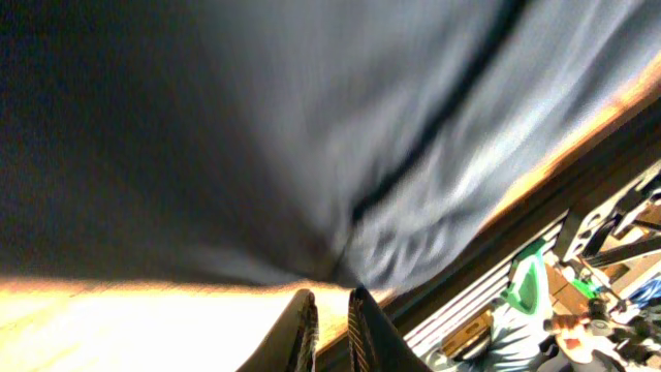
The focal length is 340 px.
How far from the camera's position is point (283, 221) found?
0.106m

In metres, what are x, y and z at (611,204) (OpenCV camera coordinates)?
(0.163, 0.010, 0.194)

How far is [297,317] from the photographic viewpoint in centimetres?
7.3

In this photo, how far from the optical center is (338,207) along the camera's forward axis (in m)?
0.116

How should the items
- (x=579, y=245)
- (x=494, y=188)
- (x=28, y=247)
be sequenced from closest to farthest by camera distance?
1. (x=28, y=247)
2. (x=494, y=188)
3. (x=579, y=245)

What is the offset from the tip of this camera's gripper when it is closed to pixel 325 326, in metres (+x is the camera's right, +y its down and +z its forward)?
(-0.003, 0.035, 0.071)

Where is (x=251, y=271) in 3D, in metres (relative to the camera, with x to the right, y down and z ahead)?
(-0.027, 0.028, 0.112)

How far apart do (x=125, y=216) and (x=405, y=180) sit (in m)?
0.091

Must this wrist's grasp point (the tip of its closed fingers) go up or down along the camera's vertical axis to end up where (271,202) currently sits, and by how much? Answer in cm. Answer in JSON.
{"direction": "up", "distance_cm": 2.9}

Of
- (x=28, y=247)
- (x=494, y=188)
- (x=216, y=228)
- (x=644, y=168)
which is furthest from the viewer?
(x=644, y=168)

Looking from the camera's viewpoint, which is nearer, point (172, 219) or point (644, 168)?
point (172, 219)

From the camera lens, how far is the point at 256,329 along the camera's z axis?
0.136 metres

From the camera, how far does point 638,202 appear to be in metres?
0.209

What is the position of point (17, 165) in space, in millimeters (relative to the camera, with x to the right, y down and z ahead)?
(-58, -4, 60)

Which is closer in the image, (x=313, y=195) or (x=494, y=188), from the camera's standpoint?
(x=313, y=195)

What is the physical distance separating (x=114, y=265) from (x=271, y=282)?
0.052 meters

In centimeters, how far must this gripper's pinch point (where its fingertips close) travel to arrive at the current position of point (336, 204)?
3.4

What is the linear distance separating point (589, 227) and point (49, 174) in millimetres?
250

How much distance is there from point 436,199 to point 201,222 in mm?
95

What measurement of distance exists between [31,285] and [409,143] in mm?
111

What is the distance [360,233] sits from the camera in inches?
5.11

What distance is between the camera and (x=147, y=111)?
0.216 ft

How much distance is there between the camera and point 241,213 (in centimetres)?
9.4

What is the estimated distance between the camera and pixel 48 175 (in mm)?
64

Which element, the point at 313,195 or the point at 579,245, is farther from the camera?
the point at 579,245

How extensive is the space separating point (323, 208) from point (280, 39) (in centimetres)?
5.6

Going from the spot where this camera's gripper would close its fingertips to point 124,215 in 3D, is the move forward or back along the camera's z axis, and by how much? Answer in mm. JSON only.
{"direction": "back", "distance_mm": 19}
